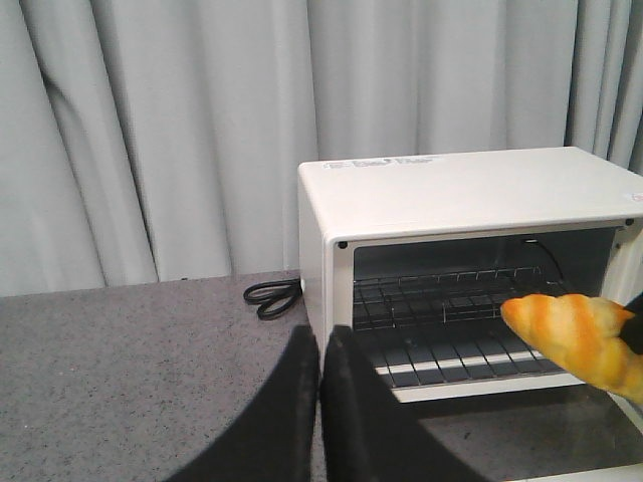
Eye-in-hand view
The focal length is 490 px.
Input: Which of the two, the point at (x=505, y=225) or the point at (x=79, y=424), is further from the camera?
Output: The point at (x=79, y=424)
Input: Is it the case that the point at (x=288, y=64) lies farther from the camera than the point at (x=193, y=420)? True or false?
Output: True
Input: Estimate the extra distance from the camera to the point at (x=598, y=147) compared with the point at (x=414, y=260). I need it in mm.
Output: Approximately 147 millimetres
